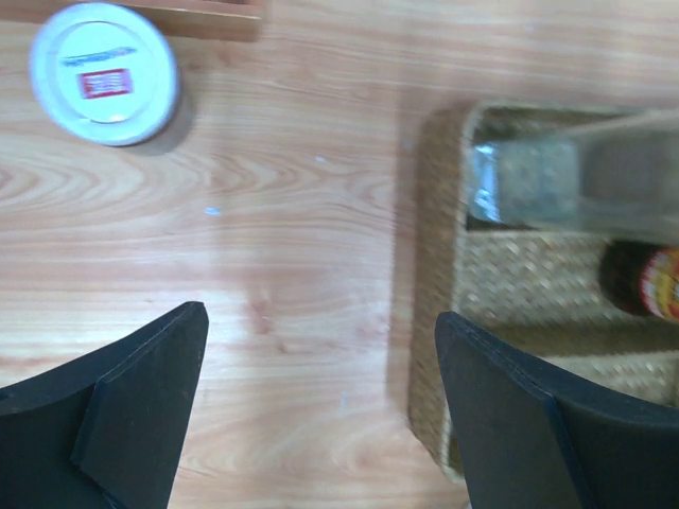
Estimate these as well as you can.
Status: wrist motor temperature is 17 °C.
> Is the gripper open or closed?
It is open
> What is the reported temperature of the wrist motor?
The reported wrist motor temperature is 17 °C.
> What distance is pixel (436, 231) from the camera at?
About 30.8 cm.
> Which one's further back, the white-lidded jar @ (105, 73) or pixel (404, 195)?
Pixel (404, 195).
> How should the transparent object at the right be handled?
Gently, with a light grip
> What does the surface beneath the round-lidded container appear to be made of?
The surface appears to be made of wood or a wood-look laminate.
